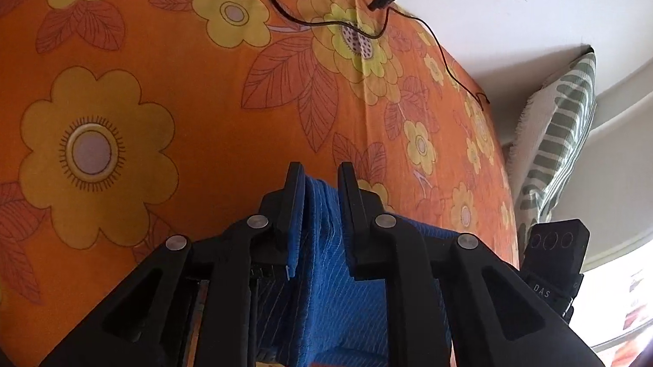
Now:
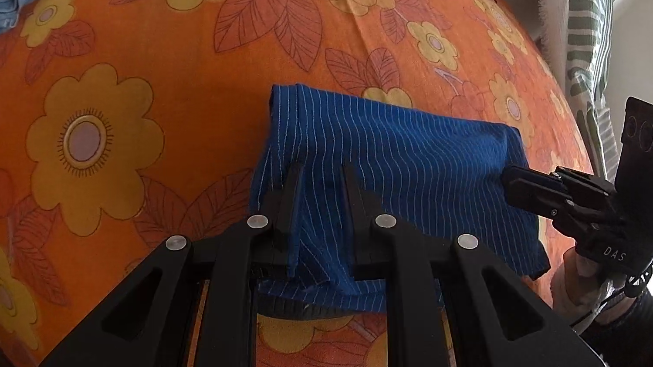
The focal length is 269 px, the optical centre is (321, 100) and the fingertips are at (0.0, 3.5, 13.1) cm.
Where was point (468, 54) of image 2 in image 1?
[444, 160]
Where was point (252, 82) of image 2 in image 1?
[268, 150]
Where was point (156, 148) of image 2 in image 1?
[168, 189]
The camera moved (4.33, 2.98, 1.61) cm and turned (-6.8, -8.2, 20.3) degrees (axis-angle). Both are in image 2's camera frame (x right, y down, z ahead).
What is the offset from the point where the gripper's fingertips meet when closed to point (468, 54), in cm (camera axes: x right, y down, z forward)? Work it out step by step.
Same point in image 1: (444, 160)
Lens distortion: too large to triangulate
Estimated depth ≈ 29.1 cm
Right of the camera ≈ 18.1 cm
Down from the camera ≈ -5.6 cm
From the fingertips = (right, down, depth) - fingertips = (18.1, -5.6, 29.1) - (0.0, 3.5, 13.1) = (18.1, -9.1, 16.0) cm
If I closed now, would that point be between the fingertips? no
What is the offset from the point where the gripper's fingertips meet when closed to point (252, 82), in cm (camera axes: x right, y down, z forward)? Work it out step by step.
Same point in image 1: (268, 150)
Lens distortion: small
Without the rotation = (268, 150) rotated by (6.8, 8.2, -20.3) degrees = (321, 126)
Disparity in x = 321 - 252 = 69 px
Pixels from centre = 321 - 321 = 0 px
Depth = (focal length × move right - pixels from centre × move ahead) / disparity = (269 × 4.33 - 0 × 1.61) / 69 = (1164.77 - 0) / 69 = 1164.77 / 69 = 16.9 cm
Right of the camera = (x - centre x) × depth / focal length = (252 - 321) × 16.9 / 269 = -4.3 cm
Down from the camera = (y - centre y) × depth / focal length = (82 - 100) × 16.9 / 269 = -1.1 cm
From the fingertips = (right, down, depth) - fingertips = (-4.3, -1.1, 16.9) - (0.0, 3.5, 13.1) = (-4.3, -4.6, 3.8) cm
If I closed now, would that point be between the fingertips? no
